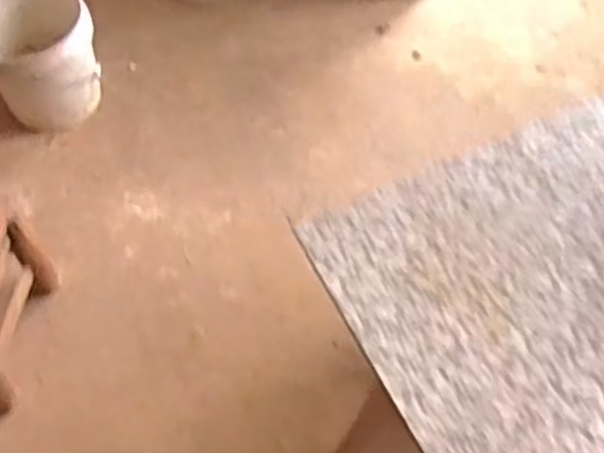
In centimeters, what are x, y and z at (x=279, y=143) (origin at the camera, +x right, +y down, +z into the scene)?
(-4.9, -17.5, 162.5)

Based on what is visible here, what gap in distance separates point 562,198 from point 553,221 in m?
0.030

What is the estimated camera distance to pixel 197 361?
1.402 m

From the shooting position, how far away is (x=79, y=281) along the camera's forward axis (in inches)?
58.51

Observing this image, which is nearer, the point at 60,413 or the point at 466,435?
the point at 466,435

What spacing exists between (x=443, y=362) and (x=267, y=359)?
0.678 m

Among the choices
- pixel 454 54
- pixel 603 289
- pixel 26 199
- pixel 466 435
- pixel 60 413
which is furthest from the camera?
pixel 454 54

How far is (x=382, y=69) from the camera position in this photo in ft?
5.763

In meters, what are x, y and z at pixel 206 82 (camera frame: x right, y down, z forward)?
(-0.214, -0.322, 1.729)

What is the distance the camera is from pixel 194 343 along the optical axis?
1.419m

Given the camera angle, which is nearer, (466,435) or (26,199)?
(466,435)

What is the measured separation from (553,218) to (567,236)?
0.024 m

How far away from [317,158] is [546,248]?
2.800 ft

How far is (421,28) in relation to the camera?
1.817m

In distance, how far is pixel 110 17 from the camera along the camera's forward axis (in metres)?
1.840

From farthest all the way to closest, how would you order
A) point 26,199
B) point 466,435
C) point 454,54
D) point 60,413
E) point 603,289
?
point 454,54 > point 26,199 > point 60,413 > point 603,289 > point 466,435

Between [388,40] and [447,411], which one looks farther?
[388,40]

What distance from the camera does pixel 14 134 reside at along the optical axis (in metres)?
1.645

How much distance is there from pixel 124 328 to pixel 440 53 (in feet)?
3.047

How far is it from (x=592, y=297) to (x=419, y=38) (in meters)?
1.142

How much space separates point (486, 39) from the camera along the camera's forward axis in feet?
5.937

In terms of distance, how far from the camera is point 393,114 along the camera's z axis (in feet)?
5.545

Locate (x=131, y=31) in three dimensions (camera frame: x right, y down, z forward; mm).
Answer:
(-405, -464, 1820)
